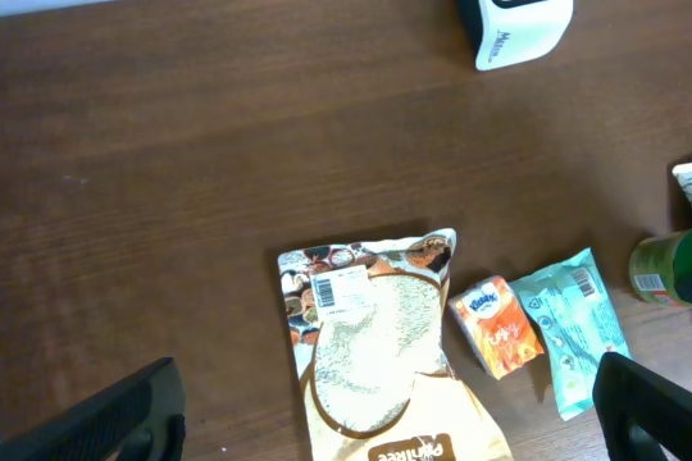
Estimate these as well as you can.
What's the remaining forward stroke to the brown snack bag at [370, 346]? Roughly is fine. Use a full sentence.
=> The approach depth from the fingertips to the brown snack bag at [370, 346] is about 20cm.
I'm aiming for the brown snack bag at [370, 346]: left or right from here? Use a full sentence.
=> In the photo, the brown snack bag at [370, 346] is found to the left of the gripper.
